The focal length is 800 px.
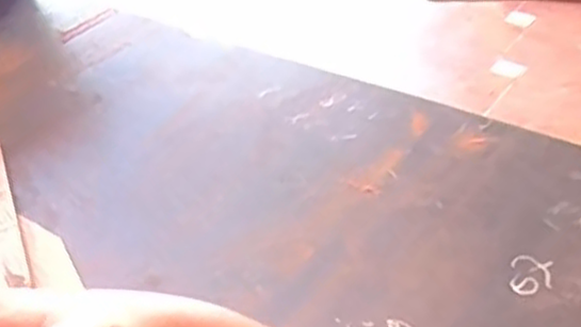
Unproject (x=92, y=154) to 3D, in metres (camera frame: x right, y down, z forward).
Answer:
(-0.139, -0.006, 0.554)

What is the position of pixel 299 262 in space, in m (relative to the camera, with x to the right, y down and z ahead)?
(0.005, 0.057, 0.460)

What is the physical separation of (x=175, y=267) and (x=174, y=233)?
0.03 m

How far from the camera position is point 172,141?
1.850 feet

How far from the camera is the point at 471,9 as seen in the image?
2534mm

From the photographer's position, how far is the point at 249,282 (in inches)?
17.68

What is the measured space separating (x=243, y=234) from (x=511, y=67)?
6.008 ft

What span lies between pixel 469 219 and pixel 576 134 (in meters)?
1.59

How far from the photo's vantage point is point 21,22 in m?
0.71

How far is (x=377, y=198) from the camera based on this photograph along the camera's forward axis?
508mm

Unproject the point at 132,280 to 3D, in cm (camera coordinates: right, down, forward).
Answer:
(-9.1, 6.8, 45.4)

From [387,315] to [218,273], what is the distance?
9.9cm

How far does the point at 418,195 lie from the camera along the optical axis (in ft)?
1.67

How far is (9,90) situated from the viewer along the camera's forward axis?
62.3 centimetres

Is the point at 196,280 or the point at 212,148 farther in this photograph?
the point at 212,148

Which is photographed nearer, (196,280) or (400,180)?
(196,280)

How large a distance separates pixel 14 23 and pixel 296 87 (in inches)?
10.96

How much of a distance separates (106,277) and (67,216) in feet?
0.22

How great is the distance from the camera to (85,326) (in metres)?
0.26

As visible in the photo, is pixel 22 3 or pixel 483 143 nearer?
pixel 483 143

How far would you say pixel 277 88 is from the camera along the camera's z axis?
62.0cm

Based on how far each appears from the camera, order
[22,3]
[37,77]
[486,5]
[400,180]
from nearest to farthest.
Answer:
[400,180] < [37,77] < [22,3] < [486,5]

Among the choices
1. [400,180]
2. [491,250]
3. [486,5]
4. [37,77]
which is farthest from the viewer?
[486,5]
